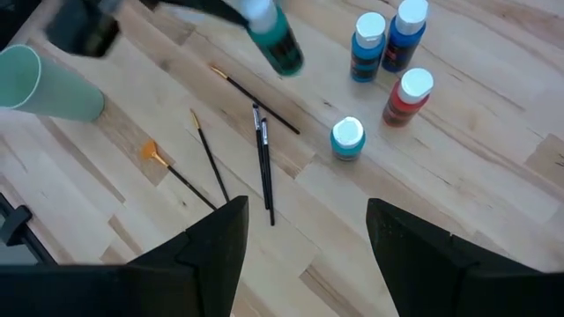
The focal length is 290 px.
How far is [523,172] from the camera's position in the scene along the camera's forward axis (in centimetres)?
31.0

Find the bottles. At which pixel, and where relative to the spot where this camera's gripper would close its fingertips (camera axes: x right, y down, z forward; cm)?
[347,139], offset (4.8, -3.7, 14.8)

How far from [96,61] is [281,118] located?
33.0 cm

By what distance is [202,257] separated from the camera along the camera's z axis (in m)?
0.062

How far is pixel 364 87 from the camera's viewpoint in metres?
0.361

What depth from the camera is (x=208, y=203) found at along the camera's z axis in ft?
1.253

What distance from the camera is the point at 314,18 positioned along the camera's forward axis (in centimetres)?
38.9

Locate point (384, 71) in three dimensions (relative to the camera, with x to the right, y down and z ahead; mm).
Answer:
(128, -111, 358)

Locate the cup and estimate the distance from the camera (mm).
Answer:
(48, 84), 350 mm

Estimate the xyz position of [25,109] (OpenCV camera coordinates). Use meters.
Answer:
(-0.322, -0.063, 0.353)

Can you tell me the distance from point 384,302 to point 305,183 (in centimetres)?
16.2

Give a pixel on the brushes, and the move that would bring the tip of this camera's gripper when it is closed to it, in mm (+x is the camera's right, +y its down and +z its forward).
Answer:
(263, 163), offset (-35, -14, 260)

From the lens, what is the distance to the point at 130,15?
0.458 metres

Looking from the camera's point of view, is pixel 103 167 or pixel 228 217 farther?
pixel 103 167

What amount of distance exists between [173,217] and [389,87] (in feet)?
1.087

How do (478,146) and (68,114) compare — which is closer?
(478,146)

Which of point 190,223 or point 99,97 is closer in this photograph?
point 190,223

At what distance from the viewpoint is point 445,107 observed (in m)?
0.337

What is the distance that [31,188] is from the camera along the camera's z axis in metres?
0.452

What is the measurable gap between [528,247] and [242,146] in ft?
1.126
